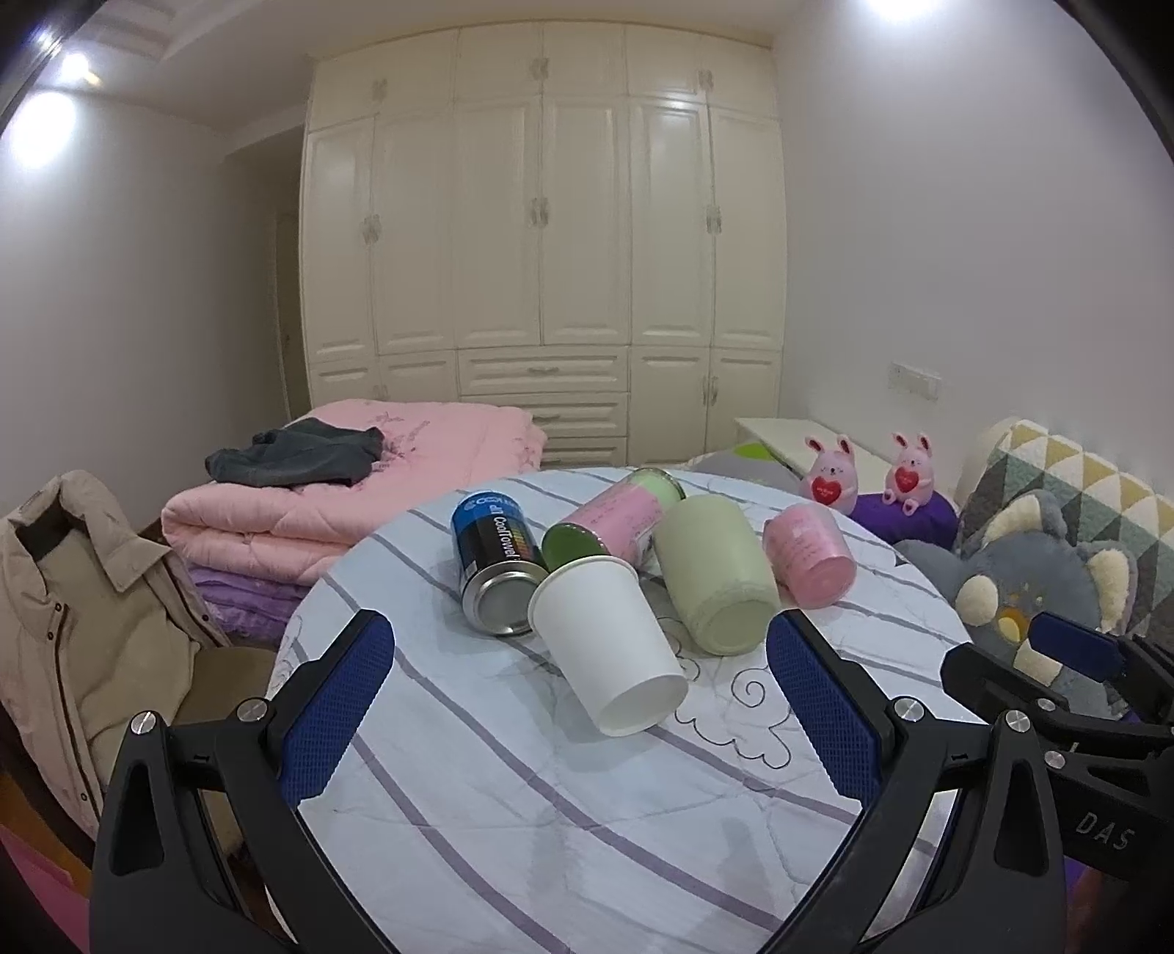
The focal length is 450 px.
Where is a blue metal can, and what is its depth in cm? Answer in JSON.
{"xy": [494, 562], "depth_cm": 28.0}
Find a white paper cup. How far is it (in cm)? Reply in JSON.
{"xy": [606, 648], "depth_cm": 21.6}
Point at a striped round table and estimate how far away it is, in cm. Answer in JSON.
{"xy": [514, 800], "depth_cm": 17.6}
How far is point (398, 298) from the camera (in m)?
1.85
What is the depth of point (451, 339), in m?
1.95
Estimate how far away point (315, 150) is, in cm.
150.0
